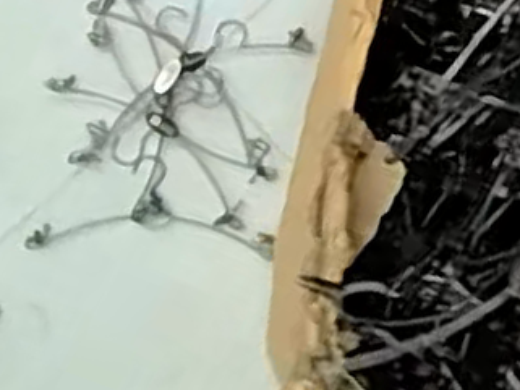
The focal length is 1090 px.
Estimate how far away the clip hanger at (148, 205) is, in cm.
123.5
